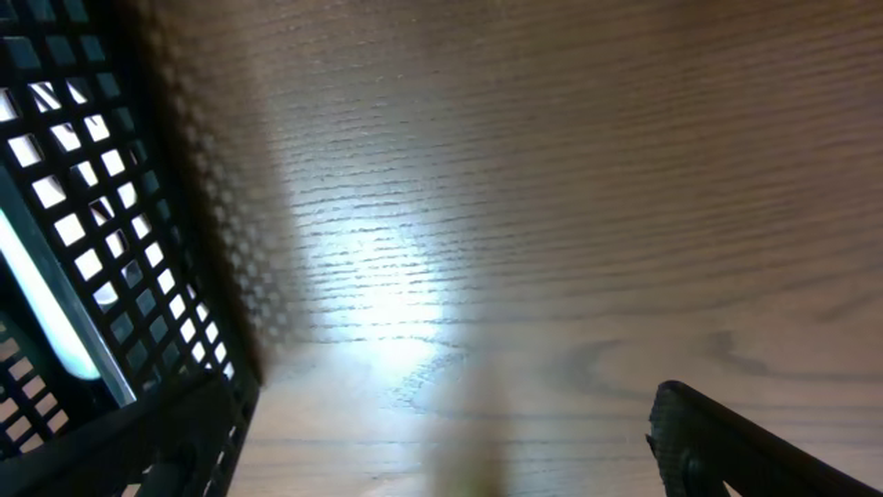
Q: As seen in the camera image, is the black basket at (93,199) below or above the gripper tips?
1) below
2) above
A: 2) above
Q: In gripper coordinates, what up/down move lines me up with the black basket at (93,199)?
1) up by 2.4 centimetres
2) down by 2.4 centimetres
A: 1) up by 2.4 centimetres
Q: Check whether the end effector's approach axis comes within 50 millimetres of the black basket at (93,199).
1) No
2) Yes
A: 1) No
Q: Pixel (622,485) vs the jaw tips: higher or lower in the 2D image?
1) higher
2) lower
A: 2) lower
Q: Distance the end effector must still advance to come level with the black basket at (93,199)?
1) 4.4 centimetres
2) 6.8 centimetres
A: 2) 6.8 centimetres
